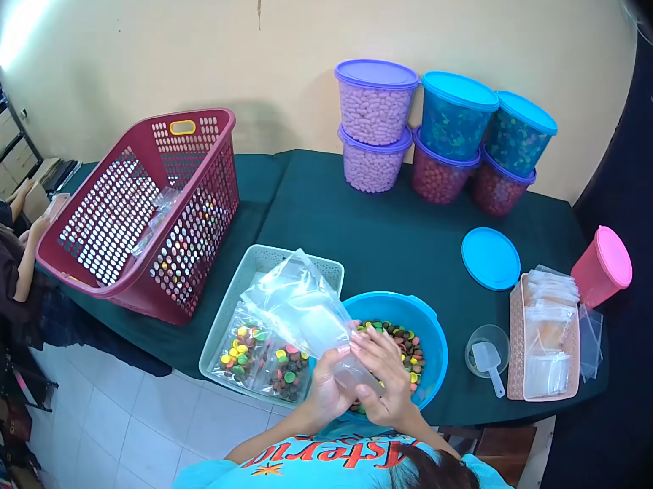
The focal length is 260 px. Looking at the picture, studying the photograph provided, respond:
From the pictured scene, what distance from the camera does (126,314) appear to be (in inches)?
20.58

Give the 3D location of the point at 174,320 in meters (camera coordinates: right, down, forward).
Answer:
(-0.358, 0.185, 0.521)

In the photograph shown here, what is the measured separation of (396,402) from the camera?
24.2cm

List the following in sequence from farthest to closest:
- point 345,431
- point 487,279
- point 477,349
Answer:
point 487,279
point 477,349
point 345,431

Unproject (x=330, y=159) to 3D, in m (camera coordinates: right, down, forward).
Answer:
(0.015, -0.290, 0.850)

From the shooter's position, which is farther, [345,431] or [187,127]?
[187,127]

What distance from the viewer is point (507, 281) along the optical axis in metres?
0.587

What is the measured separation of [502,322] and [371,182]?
54.1 centimetres

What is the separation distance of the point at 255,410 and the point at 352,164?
1.152 metres

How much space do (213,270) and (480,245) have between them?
0.741 metres

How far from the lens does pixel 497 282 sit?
58.8 centimetres

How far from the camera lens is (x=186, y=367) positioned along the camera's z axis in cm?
50.5

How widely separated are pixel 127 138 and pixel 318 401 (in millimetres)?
879

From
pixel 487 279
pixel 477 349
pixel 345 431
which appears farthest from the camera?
pixel 487 279

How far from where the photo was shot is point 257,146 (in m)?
0.921

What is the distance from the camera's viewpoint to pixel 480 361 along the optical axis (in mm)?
463

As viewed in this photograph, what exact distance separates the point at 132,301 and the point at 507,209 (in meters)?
1.023

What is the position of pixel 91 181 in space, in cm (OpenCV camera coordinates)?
(-65.6, -17.3, 48.7)

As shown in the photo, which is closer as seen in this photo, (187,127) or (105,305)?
(105,305)

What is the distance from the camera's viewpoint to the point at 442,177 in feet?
2.158

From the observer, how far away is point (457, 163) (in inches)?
24.31

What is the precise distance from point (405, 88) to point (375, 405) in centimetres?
60.6
